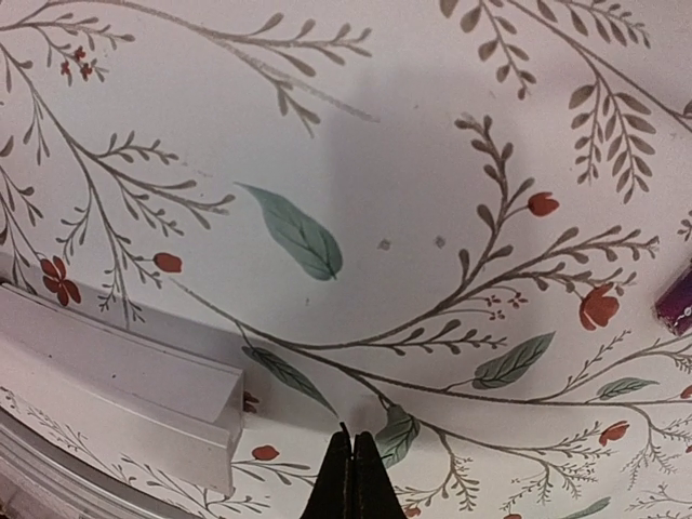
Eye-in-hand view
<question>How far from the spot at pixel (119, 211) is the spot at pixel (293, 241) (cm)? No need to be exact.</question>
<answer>~5 centimeters.</answer>
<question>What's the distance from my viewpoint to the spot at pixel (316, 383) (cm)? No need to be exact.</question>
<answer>~9 centimeters.</answer>
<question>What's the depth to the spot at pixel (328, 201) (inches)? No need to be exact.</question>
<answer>~3 inches.</answer>
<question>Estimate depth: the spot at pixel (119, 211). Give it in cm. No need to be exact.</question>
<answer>~8 centimeters.</answer>
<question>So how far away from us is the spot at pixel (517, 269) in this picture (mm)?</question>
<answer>~74 millimeters.</answer>
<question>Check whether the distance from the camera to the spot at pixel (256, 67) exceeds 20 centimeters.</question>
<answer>No.</answer>
